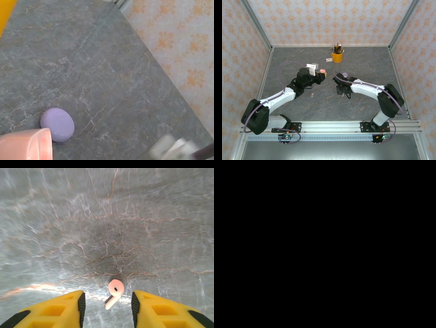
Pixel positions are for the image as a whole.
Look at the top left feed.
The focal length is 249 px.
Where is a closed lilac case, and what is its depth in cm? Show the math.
Pixel: (57, 123)
Endpoints: (45, 110), (70, 138)
Size in the image = sqrt((70 - 45)^2 + (138 - 110)^2) = 38 px
True size: about 5.0 cm
Depth = focal length * true size / size in the image = 249 * 5.0 / 38 = 32.8 cm
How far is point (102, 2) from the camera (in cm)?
70.2
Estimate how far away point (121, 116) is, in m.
0.453
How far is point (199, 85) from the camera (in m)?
0.676
